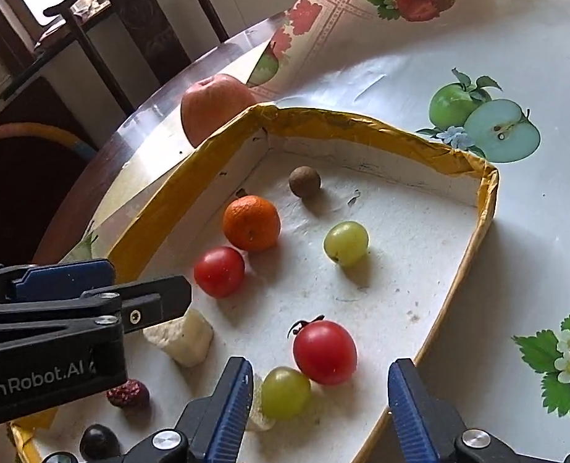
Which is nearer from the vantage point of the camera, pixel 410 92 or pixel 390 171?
pixel 390 171

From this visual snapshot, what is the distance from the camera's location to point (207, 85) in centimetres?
30.5

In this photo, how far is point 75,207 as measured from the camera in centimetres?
46.4

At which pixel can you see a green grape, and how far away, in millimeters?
[285, 391], 167 millimeters

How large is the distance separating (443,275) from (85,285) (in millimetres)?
193

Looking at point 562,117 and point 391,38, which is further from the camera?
point 391,38

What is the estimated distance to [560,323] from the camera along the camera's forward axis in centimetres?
15.7

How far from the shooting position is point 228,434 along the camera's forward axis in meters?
0.084

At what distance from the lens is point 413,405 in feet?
0.284

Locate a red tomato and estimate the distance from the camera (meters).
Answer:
(325, 351), 0.168 meters

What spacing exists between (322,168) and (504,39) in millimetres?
210

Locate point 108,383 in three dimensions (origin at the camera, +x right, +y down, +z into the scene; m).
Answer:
(-0.050, 0.040, 0.091)

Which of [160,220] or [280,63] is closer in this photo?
[160,220]

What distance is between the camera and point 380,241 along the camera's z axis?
0.223 meters

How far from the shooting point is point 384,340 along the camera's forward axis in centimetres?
18.5

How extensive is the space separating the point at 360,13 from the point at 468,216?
0.852ft

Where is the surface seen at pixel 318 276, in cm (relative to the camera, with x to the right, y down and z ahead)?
(2.0, 2.6, 22.4)

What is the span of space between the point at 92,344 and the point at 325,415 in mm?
125

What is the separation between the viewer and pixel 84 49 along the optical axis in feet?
2.945
